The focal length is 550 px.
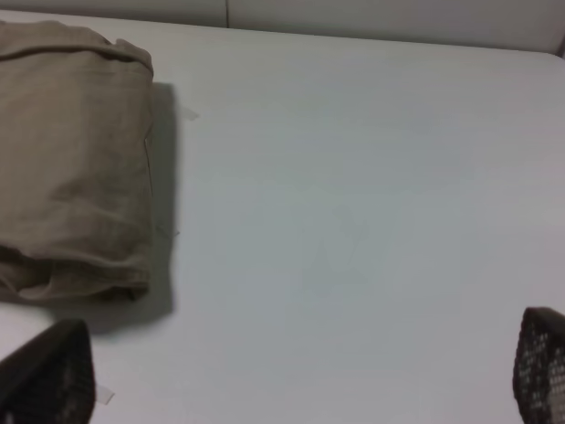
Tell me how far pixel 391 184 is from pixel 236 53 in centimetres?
25.1

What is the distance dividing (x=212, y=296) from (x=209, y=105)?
0.762 feet

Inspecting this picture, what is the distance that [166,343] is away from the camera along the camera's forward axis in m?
0.39

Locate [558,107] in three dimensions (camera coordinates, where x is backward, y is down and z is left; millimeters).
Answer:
(-596, -112, -295)

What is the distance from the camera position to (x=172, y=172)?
1.643 feet

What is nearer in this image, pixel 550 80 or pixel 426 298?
pixel 426 298

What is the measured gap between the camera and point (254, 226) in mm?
465

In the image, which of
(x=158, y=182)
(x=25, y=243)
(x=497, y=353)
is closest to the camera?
(x=25, y=243)

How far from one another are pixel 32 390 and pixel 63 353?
0.01 m

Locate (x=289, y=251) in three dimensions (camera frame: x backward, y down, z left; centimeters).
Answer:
(-45.1, 3.3, -0.6)

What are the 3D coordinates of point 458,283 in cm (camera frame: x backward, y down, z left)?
(-43.9, 5.7, -14.0)

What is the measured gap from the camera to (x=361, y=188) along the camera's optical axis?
502 millimetres

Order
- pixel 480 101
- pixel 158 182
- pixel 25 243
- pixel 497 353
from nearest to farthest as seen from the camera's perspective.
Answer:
pixel 25 243, pixel 497 353, pixel 158 182, pixel 480 101

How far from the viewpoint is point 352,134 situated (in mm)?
550

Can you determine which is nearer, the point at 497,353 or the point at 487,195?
the point at 497,353

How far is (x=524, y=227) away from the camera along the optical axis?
0.48m

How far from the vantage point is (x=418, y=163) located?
20.79 inches

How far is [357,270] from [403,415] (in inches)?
4.61

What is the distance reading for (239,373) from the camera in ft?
1.25

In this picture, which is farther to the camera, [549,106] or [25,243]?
[549,106]

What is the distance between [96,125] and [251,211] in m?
0.14

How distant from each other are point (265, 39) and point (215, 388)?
42.9 centimetres

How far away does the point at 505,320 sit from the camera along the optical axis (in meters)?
0.42
